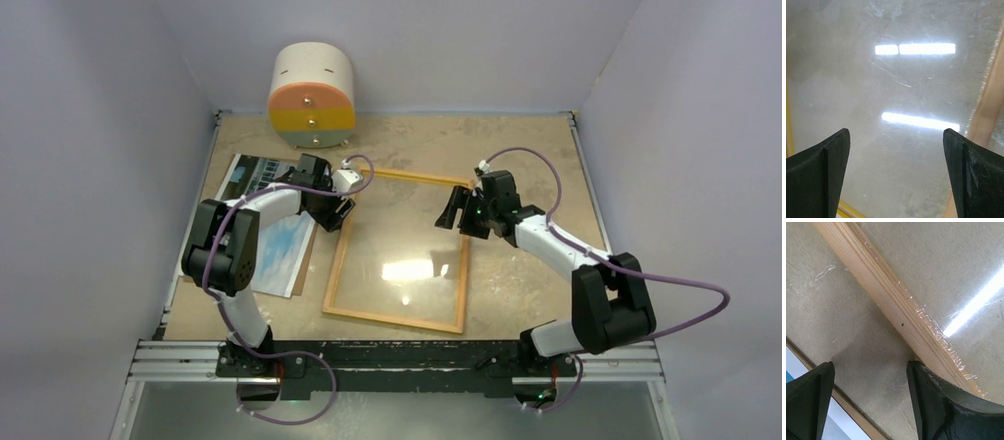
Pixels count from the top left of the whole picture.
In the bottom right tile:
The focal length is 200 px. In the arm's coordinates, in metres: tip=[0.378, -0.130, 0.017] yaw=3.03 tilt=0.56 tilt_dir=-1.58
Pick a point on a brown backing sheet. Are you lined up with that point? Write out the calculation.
Brown backing sheet: at (846, 403)
Going straight down, the gripper lands at: (872, 364)
Gap right in the image ≈ -0.021 m
Gap up in the image ≈ -0.036 m
Image right, in the arm's axes = (cos(yaw), sin(yaw)) = (cos(3.03), sin(3.03)) = (-0.994, 0.111)
Image up, in the arm's axes = (-sin(yaw), cos(yaw)) = (-0.111, -0.994)
Move = gap right × image right + gap up × image up = -0.021 × (-0.994, 0.111) + (-0.036) × (-0.111, -0.994) = (0.025, 0.033) m
New position = tip + move = (0.378, -0.130) + (0.025, 0.033) = (0.403, -0.097) m
Length of the move = √(0.025² + 0.033²) = 0.041 m
Lined up (within 0.02 m)? 0.041 ≥ 0.02, so no
